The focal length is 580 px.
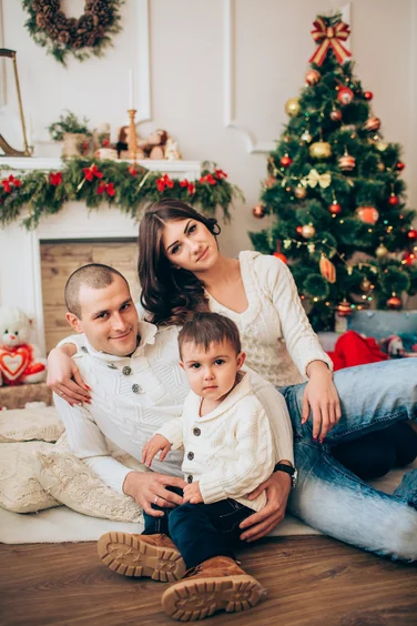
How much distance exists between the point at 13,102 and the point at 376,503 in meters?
2.98

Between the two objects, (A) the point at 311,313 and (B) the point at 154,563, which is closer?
(B) the point at 154,563

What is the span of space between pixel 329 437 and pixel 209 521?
419 millimetres

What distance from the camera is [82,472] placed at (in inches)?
68.2

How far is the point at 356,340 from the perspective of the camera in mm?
2747

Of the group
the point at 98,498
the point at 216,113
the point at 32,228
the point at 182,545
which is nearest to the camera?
the point at 182,545

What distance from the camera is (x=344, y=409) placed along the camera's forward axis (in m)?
1.54

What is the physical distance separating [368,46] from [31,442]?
3508mm

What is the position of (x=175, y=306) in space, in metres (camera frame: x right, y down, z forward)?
(-0.10, -0.02, 1.83)

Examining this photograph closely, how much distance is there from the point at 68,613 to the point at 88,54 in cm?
311

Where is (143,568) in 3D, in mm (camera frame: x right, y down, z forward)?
(-153, 604, 1369)

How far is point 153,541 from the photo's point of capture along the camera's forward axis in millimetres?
1403

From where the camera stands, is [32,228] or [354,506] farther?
[32,228]

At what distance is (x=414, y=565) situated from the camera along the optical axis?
1.42m

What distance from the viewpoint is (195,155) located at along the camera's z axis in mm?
3744

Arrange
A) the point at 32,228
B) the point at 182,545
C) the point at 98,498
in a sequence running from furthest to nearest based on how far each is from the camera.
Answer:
1. the point at 32,228
2. the point at 98,498
3. the point at 182,545

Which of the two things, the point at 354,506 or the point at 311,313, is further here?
the point at 311,313

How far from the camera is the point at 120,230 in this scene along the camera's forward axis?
3318mm

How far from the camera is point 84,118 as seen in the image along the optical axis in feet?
11.4

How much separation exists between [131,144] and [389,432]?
2.19 metres

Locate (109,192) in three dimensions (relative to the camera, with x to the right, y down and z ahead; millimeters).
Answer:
(-529, -642, 3103)

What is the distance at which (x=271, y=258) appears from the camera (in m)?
1.90

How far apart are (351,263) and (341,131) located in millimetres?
1105
